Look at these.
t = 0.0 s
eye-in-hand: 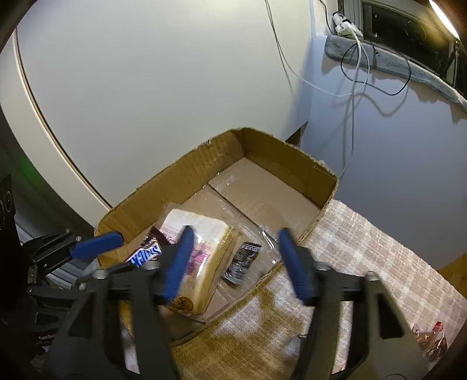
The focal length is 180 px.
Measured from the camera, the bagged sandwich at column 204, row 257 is 6.4 inches away.
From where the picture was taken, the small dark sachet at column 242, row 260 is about 6.9 inches away.
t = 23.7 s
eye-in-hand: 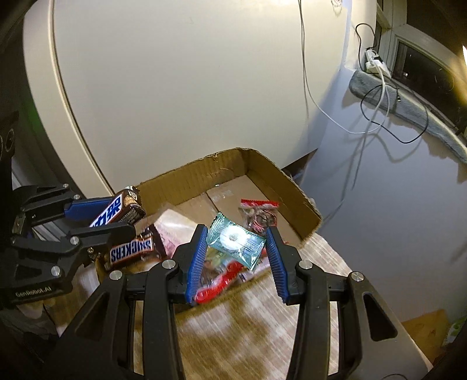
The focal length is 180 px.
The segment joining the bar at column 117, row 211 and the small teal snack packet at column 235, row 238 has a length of 3.5 inches.
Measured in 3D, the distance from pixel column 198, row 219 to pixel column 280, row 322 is 7.1 inches.
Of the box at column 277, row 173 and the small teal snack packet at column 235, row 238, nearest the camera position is the small teal snack packet.
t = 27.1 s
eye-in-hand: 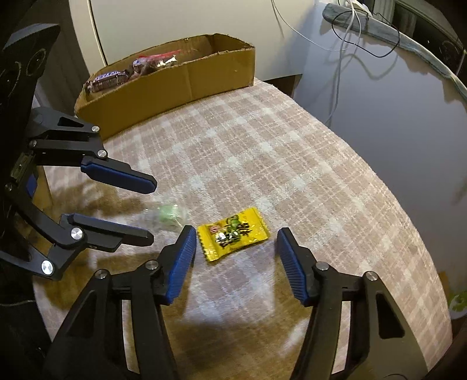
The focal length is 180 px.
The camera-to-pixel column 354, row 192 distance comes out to 5.7 inches.
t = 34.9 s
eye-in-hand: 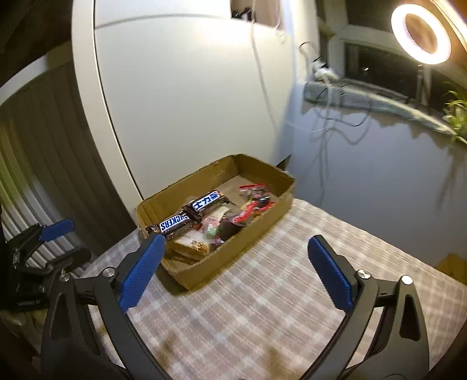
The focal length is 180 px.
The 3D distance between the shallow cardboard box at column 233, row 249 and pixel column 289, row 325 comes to 5.4 inches.
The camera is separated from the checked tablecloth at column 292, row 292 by 8.2 inches.
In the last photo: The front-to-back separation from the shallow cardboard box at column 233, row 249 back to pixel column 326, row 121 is 13.4 inches.
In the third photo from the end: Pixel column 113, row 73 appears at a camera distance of 5.6 inches.
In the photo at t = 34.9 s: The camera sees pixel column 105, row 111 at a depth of 8.3 inches.
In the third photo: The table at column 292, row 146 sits 6.9 inches from the camera.
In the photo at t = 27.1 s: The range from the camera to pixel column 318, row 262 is 3.0 inches.
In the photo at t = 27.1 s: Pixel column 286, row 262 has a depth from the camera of 3.8 inches.
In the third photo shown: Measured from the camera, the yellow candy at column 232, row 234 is 4.8 inches away.
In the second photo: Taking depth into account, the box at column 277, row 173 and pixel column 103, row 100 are 9.8 inches apart.
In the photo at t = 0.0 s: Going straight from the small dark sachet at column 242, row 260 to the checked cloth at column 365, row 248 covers 6.1 inches.
